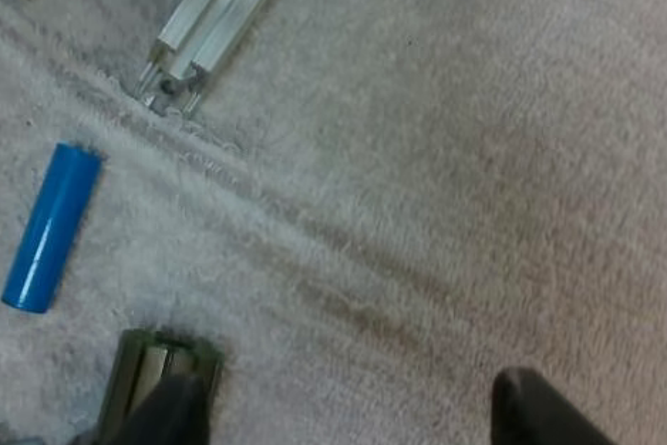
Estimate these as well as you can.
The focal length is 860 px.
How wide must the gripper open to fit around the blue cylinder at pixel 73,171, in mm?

18 mm

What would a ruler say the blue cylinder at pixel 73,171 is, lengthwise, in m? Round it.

0.06 m

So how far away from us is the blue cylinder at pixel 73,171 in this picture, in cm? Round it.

33 cm

